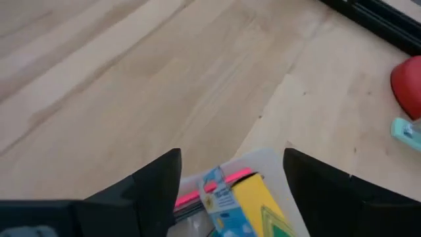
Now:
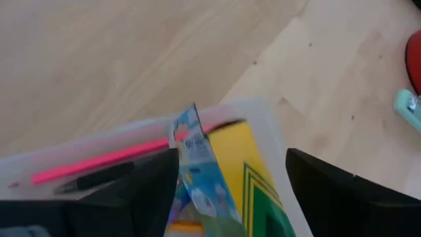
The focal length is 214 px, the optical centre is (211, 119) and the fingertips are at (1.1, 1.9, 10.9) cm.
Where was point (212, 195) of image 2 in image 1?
[240, 233]
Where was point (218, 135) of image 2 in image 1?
[240, 187]
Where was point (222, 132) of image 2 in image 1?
[242, 184]
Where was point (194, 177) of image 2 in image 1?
[224, 221]
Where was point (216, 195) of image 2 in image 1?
[243, 233]
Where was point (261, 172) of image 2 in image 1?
[276, 212]
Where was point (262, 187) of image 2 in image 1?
[279, 225]
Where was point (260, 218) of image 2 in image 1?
out of view
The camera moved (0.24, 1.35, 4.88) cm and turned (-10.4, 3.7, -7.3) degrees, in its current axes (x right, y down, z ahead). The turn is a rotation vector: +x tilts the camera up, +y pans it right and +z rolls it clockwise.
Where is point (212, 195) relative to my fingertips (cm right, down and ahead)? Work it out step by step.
In image 1: (240, 233)
Lens distortion: small
Without the rotation = (240, 233) rotated by (10.4, -3.7, 7.3) degrees = (213, 188)
Shift in y = 188 − 195 = -7 px, too small to triangulate
Depth by eye ≈ 11.5 cm
Right of the camera = (x − centre x) × depth / focal length = (212 − 211) × 11.5 / 214 = 0.1 cm
Down from the camera = (y − centre y) × depth / focal length = (195 − 119) × 11.5 / 214 = 4.1 cm
From the fingertips = (right, down, depth) − fingertips = (0.1, 4.1, 11.5) − (1.1, 1.9, 10.9) = (-1.0, 2.2, 0.6) cm
Between the fingers? no
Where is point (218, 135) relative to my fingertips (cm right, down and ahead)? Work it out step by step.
In image 1: (240, 187)
Lens distortion: small
Without the rotation = (240, 187) rotated by (10.4, -3.7, 7.3) degrees = (219, 148)
Shift in y = 148 − 135 = 13 px
Pixels from centre = 148 − 119 = 29 px
Depth = (focal length × move down − pixels from centre × move ahead) / shift = (214 × 1.35 − 29 × 4.88) / 13 = (288.9 − 141.52) / 13 = 147.38 / 13 = 11.3 cm
Right of the camera = (x − centre x) × depth / focal length = (218 − 211) × 11.3 / 214 = 0.4 cm
Down from the camera = (y − centre y) × depth / focal length = (135 − 119) × 11.3 / 214 = 0.8 cm
From the fingertips = (right, down, depth) − fingertips = (0.4, 0.8, 11.3) − (1.1, 1.9, 10.9) = (-0.7, -1.1, 0.4) cm
Between the fingers? maybe
